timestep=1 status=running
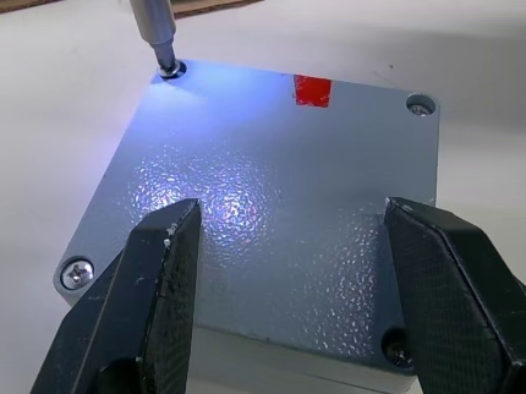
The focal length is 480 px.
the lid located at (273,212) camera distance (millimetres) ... 106
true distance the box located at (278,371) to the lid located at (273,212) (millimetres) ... 33
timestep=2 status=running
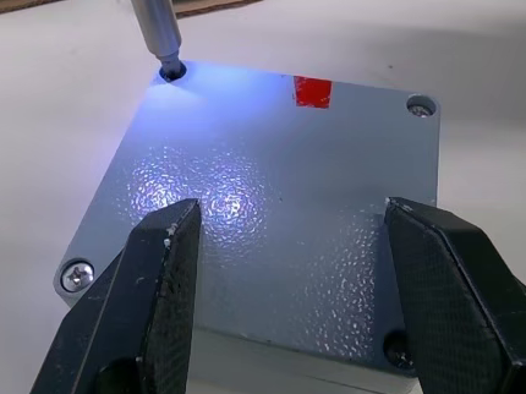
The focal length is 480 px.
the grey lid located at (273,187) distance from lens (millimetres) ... 108
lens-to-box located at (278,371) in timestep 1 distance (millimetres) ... 103
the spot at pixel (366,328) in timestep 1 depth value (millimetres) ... 91
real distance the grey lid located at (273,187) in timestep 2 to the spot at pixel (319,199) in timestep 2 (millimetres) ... 11
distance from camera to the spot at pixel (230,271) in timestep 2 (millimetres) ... 97
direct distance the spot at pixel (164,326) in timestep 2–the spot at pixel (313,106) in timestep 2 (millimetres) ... 74
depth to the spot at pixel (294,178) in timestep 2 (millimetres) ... 109
